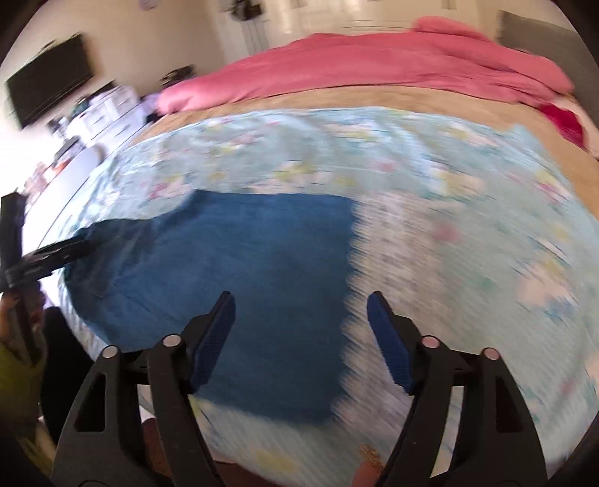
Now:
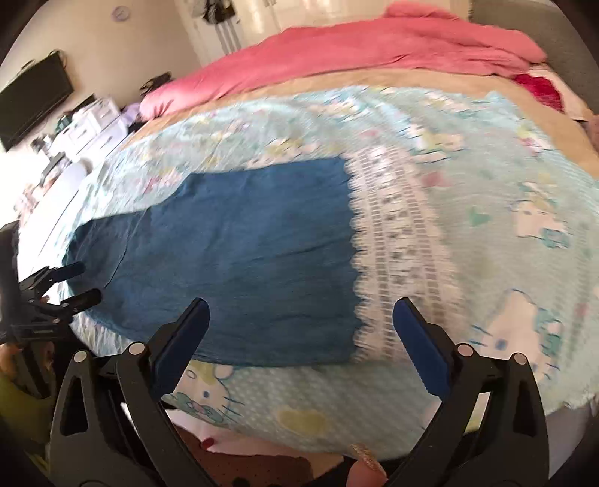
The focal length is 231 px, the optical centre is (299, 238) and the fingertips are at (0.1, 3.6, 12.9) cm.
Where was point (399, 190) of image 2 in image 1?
[406, 246]
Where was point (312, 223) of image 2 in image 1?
[310, 273]
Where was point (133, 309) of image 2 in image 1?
[126, 329]
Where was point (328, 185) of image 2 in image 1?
[332, 229]
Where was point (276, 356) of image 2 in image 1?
[255, 405]
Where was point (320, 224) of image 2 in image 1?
[318, 275]
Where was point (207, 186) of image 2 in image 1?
[210, 206]
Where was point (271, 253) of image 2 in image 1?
[265, 299]
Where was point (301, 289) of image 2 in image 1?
[288, 345]
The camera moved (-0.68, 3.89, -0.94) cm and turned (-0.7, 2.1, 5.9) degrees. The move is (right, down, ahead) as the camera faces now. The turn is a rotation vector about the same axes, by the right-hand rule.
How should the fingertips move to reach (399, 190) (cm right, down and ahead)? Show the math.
Same point in image 1: (406, 246)
Lens distortion: too large to triangulate
Estimated depth ≈ 21.0 cm
Right of the camera ≈ 9.9 cm
Down from the camera ≈ -4.8 cm
Offset = (right, down, depth) - fingertips = (9.9, -4.8, 21.0) - (0.1, 3.6, 12.9) = (9.8, -8.4, 8.1) cm
Between the fingers? no
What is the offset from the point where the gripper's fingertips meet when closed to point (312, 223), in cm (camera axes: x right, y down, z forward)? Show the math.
Same point in image 1: (310, 273)
Lens distortion: small
With the camera's turn undone = (310, 273) rotated by (0.7, -2.1, -5.9) degrees = (305, 269)
Shift in y = 269 - 223 = 46 px
Pixels from centre = 269 - 238 = 31 px
Depth = (focal length · move down - pixels from centre · move ahead) / shift = (231 · 3.89 - 31 · (-0.94)) / 46 = (898.59 - (-29.14)) / 46 = 927.73 / 46 = 20.2 cm
Right of the camera = (x - centre x) · depth / focal length = (312 - 299) · 20.2 / 231 = 1.1 cm
Down from the camera = (y - centre y) · depth / focal length = (223 - 238) · 20.2 / 231 = -1.3 cm
Offset = (right, down, depth) - fingertips = (1.1, -1.3, 20.2) - (0.1, 3.6, 12.9) = (1.0, -4.9, 7.3) cm
Between the fingers? no
